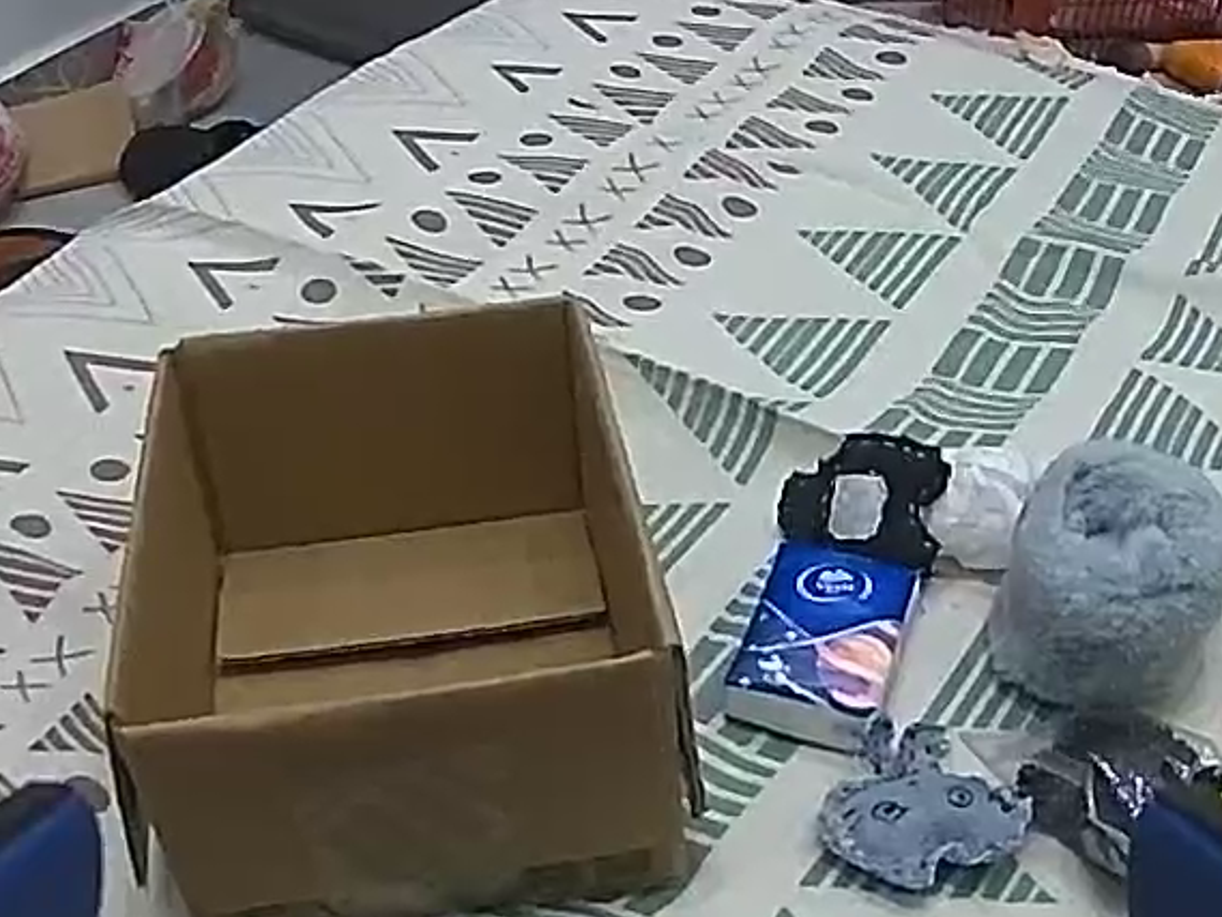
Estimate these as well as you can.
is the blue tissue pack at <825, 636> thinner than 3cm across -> no
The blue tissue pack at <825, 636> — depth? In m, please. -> ~0.525m
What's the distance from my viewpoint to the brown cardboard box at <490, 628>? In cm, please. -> ~55.5cm
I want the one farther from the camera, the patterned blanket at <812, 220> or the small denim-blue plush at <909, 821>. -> the patterned blanket
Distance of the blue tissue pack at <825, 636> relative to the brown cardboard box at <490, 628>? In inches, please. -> ~4.6in
